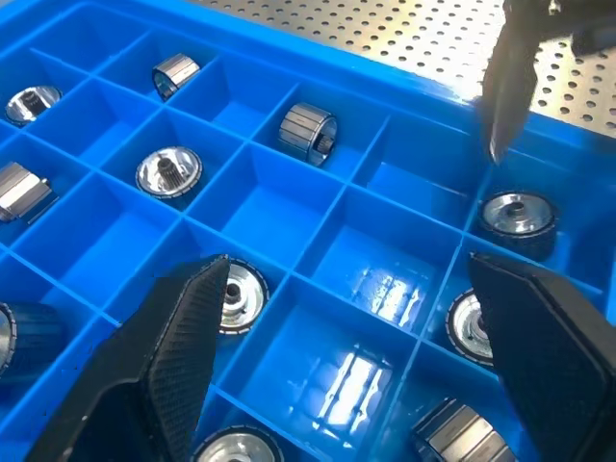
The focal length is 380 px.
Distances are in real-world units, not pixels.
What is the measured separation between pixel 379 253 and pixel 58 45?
0.24 metres

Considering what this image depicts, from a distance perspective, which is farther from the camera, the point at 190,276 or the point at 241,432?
the point at 241,432

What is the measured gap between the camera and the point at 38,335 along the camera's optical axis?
161 millimetres

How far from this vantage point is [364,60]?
0.19m

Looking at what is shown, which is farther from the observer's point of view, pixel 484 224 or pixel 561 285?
pixel 484 224

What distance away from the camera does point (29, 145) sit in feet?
0.67

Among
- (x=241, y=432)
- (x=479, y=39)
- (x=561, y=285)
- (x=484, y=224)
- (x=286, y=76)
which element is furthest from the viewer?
(x=479, y=39)

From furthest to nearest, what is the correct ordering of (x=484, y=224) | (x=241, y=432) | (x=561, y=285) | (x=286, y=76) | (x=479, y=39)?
(x=479, y=39)
(x=286, y=76)
(x=484, y=224)
(x=241, y=432)
(x=561, y=285)

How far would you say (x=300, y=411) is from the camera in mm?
158

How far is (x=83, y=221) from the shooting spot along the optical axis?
7.41 inches

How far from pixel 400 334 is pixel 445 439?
0.124 feet

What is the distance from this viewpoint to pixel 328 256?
193 mm

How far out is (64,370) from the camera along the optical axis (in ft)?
0.48

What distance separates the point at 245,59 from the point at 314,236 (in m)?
0.12

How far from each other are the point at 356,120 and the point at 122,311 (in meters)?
0.15

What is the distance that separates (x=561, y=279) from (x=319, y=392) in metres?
0.11

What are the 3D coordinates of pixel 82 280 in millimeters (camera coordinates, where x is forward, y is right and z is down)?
(188, -112, 23)

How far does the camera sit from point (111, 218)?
0.20m

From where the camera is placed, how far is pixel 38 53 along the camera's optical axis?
0.764 ft

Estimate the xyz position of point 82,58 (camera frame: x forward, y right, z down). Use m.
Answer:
(0.253, -0.152, -0.120)

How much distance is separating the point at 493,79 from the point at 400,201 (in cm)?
7.5

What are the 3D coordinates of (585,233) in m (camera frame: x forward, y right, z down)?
(0.178, 0.134, -0.001)

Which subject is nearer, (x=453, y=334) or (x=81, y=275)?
(x=453, y=334)
